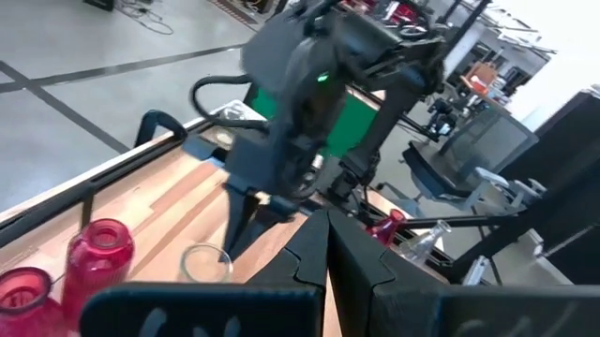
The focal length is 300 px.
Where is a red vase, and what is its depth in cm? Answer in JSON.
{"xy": [100, 247], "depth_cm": 25.7}
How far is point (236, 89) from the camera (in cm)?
311.9
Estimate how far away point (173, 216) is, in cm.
52.1
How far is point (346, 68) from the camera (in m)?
0.25
